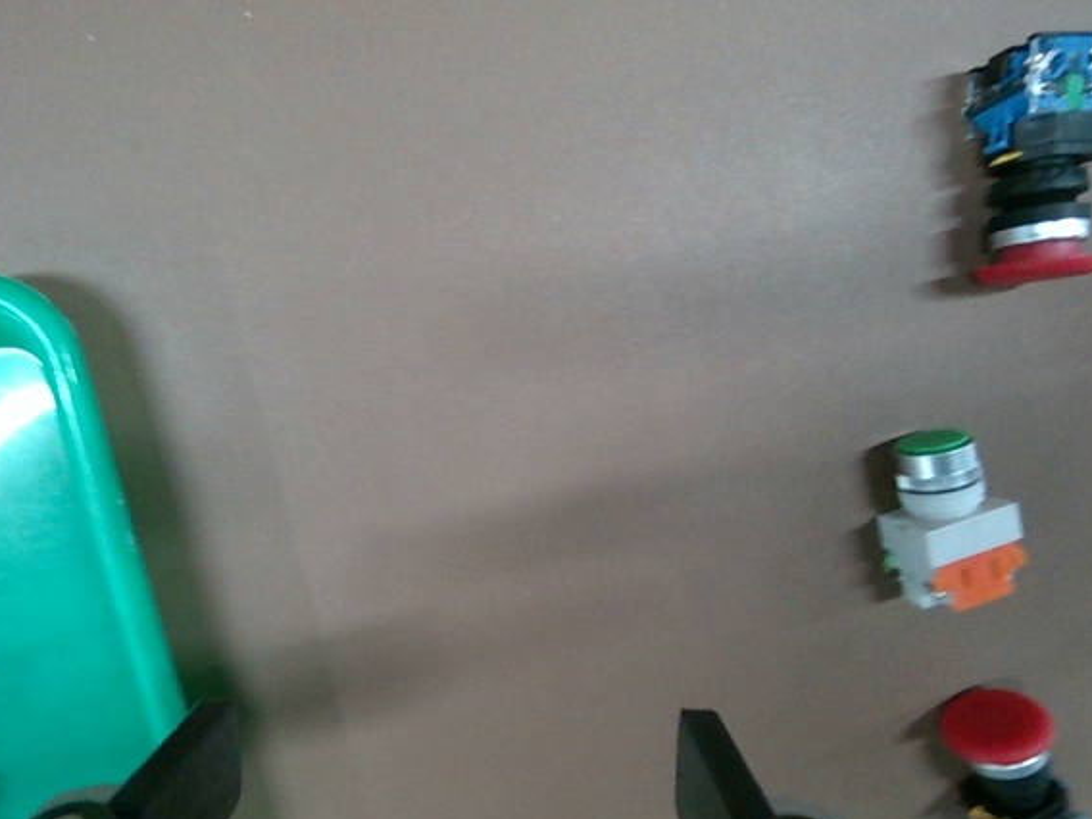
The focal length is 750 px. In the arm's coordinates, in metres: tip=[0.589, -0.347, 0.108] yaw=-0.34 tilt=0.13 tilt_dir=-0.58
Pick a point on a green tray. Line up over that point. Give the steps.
Green tray: at (27, 654)
Spot straight below the gripper: (438, 603)
Error right in the picture ≈ -0.144 m
Error up in the picture ≈ -0.011 m
Picture right, in the arm's axes = (cos(yaw), sin(yaw)) = (cos(-0.34), sin(-0.34)) = (0.943, -0.333)
Picture up, in the arm's axes = (-sin(yaw), cos(yaw)) = (0.333, 0.943)
Move = error right × picture right + error up × picture up = -0.144 × (0.943, -0.333) + (-0.011) × (0.333, 0.943) = (-0.139, 0.038) m
Goal = tip + move = (0.589, -0.347) + (-0.139, 0.038) = (0.450, -0.309) m
Length of the move = √((-0.139)² + 0.038²) = 0.144 m
Already lined up (within 0.02 m)? 0.144 ≥ 0.02, so no
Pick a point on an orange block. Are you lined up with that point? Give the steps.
Orange block: at (981, 577)
Spot straight below the gripper: (438, 603)
Error right in the picture ≈ 0.196 m
Error up in the picture ≈ 0.006 m
Picture right, in the arm's axes = (cos(yaw), sin(yaw)) = (cos(-0.34), sin(-0.34)) = (0.943, -0.333)
Picture up, in the arm's axes = (-sin(yaw), cos(yaw)) = (0.333, 0.943)
Move = error right × picture right + error up × picture up = 0.196 × (0.943, -0.333) + 0.006 × (0.333, 0.943) = (0.187, -0.060) m
Goal = tip + move = (0.589, -0.347) + (0.187, -0.060) = (0.776, -0.407) m
Length of the move = √(0.187² + (-0.060)²) = 0.196 m
Lined up (within 0.02 m)? 0.196 ≥ 0.02, so no
